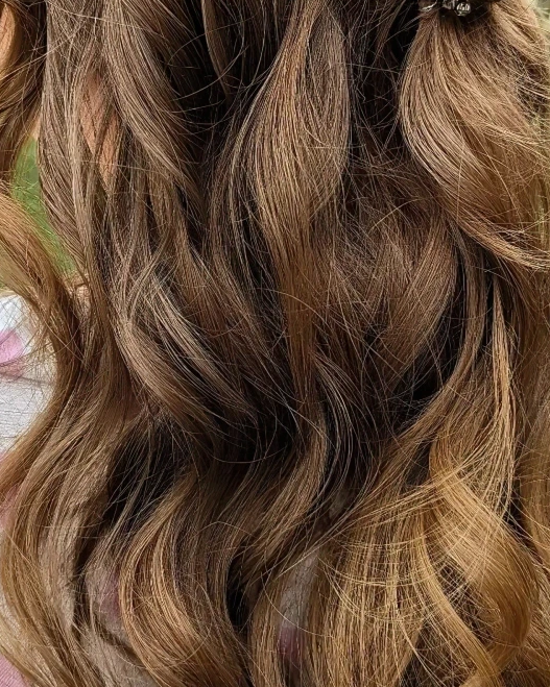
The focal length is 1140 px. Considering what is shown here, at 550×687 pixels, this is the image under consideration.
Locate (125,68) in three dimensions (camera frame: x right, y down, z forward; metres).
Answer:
(-0.10, -0.18, 0.74)

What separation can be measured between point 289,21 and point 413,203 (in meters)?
0.16

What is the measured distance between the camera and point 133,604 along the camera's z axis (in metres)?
0.78

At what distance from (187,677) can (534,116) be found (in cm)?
49

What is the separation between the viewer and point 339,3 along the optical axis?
775 millimetres

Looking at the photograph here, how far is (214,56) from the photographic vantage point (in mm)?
759

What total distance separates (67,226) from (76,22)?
0.46 ft

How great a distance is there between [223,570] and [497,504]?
0.67 ft

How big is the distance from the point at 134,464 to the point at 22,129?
270 mm

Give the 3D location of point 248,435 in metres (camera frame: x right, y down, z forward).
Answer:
(-0.02, 0.06, 0.82)

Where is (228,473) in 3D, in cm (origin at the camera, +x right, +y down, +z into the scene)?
(-3, 9, 82)

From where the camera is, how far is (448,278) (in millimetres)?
814

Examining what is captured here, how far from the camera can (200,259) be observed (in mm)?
780

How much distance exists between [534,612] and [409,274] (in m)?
0.27

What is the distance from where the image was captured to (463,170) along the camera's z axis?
0.79m

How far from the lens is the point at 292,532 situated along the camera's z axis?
2.66 ft

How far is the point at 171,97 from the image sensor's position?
2.48 ft

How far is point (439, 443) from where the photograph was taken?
0.83 m
